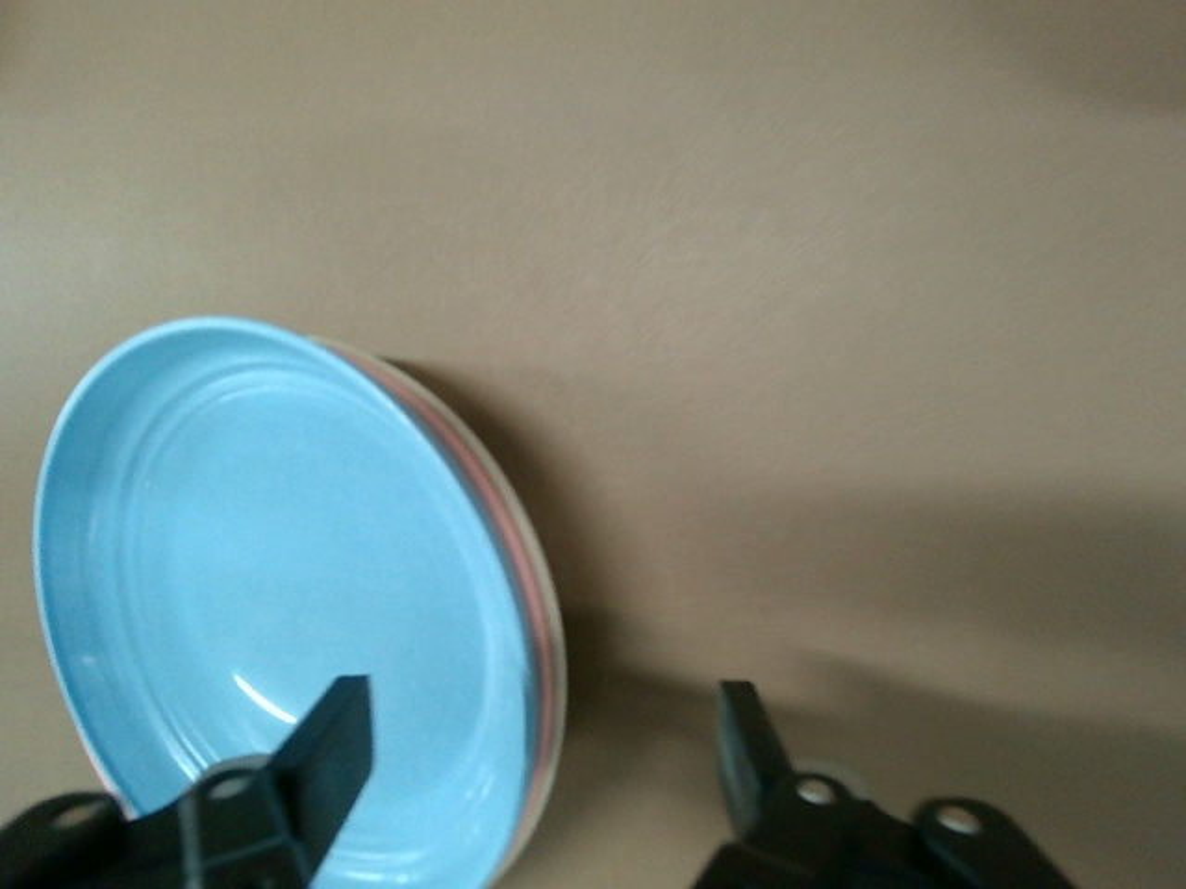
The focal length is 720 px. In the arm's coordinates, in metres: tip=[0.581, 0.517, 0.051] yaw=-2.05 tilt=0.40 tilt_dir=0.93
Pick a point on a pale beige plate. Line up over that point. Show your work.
Pale beige plate: at (558, 715)
Where the gripper would land: (631, 637)
Offset right in the picture ≈ -0.011 m
Offset up in the picture ≈ -0.016 m
Picture right, in the arm's axes = (cos(yaw), sin(yaw)) = (cos(-2.05), sin(-2.05)) = (-0.461, -0.887)
Picture up, in the arm's axes = (-sin(yaw), cos(yaw)) = (0.887, -0.461)
Move = offset right * picture right + offset up * picture up = -0.011 * (-0.461, -0.887) + (-0.016) * (0.887, -0.461) = (-0.009, 0.017) m
Target = tip + move = (0.581, 0.517) + (-0.009, 0.017) = (0.572, 0.534) m
Length of the move = sqrt((-0.009)^2 + 0.017^2) = 0.019 m
Already lined up (within 0.02 m)? 0.019 < 0.02, so yes
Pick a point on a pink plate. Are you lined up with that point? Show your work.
Pink plate: at (529, 610)
Where the gripper would land: (631, 637)
Offset right in the picture ≈ -0.015 m
Offset up in the picture ≈ 0.016 m
Picture right, in the arm's axes = (cos(yaw), sin(yaw)) = (cos(-2.05), sin(-2.05)) = (-0.461, -0.887)
Picture up, in the arm's axes = (-sin(yaw), cos(yaw)) = (0.887, -0.461)
Move = offset right * picture right + offset up * picture up = -0.015 * (-0.461, -0.887) + 0.016 * (0.887, -0.461) = (0.021, 0.006) m
Target = tip + move = (0.581, 0.517) + (0.021, 0.006) = (0.602, 0.523) m
Length of the move = sqrt(0.021^2 + 0.006^2) = 0.022 m
Lined up (within 0.02 m)? 0.022 >= 0.02, so no
